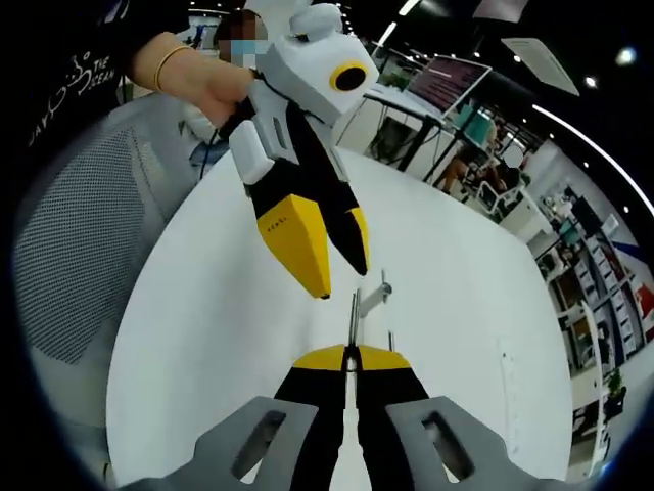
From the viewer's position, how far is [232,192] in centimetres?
28.8

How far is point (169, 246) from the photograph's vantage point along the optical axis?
7.88 inches

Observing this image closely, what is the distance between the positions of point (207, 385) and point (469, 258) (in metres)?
0.507

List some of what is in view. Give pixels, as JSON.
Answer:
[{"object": "thin cotter pin", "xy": [353, 312]}]

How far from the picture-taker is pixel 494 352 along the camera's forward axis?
285 mm

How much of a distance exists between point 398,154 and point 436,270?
1939 millimetres

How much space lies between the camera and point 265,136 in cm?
8.7

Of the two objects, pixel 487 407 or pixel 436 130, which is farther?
pixel 436 130

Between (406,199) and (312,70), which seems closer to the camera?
(312,70)

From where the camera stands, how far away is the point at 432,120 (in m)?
0.449

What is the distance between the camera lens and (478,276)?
1.305ft

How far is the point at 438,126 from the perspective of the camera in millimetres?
453

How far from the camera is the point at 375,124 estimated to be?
1.575 m

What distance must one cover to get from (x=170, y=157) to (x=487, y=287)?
0.630 meters

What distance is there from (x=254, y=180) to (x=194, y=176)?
0.923ft

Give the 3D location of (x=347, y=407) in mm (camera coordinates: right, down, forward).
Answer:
(7, 158, 174)

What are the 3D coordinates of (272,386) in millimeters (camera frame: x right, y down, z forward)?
(-64, 128, 165)
